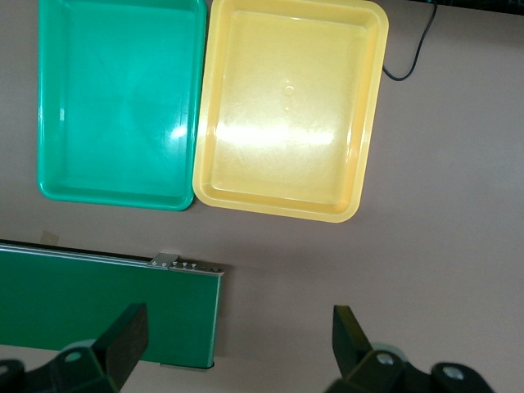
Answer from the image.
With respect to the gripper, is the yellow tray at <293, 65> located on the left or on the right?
For alignment with the yellow tray at <293, 65>, the direction of travel is right.
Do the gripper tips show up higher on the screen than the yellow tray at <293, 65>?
No.
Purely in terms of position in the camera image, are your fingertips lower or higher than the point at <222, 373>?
The fingertips are higher in the camera image.
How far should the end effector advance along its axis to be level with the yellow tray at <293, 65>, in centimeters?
The approach depth from the fingertips to the yellow tray at <293, 65> is about 36.4 cm.
